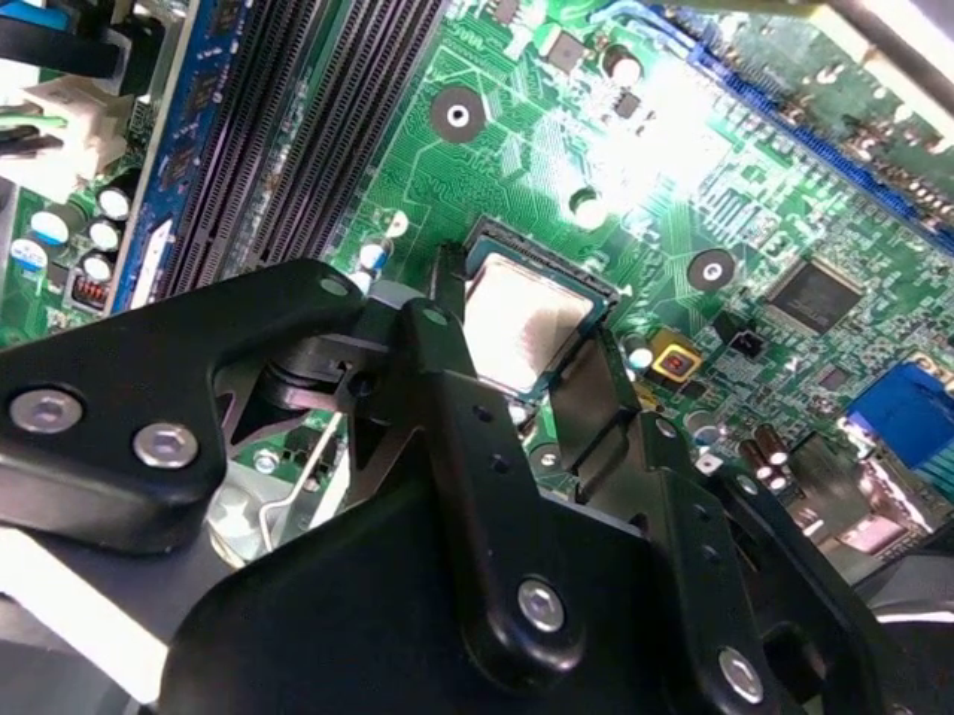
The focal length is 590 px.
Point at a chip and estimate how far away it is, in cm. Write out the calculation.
Location: (813, 297)
Opposite edges: (798, 323), (833, 269)
Size in pixels = √((833 - 798)² + (323 - 269)²) = 64 px
True size ≈ 1.6 cm
Distance from the camera = focal length × true size / size in pixels = 590 × 1.6 / 64 = 14.8 cm
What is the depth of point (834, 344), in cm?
16.5
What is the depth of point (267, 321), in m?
0.09
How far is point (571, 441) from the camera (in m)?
0.14
